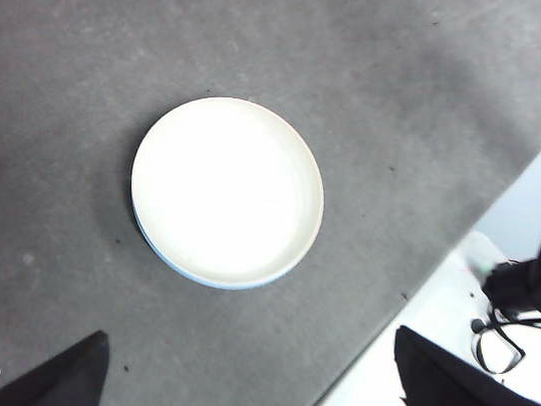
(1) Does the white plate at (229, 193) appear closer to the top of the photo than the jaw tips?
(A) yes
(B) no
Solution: A
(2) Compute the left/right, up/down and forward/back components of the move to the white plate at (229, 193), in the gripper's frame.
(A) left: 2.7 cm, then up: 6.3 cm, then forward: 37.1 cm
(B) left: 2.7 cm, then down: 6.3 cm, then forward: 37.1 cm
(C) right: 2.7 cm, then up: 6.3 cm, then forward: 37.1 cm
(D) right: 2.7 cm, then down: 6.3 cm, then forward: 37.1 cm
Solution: B
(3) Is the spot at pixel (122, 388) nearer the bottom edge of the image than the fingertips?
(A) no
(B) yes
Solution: B
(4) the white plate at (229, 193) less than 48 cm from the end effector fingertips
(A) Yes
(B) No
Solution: A
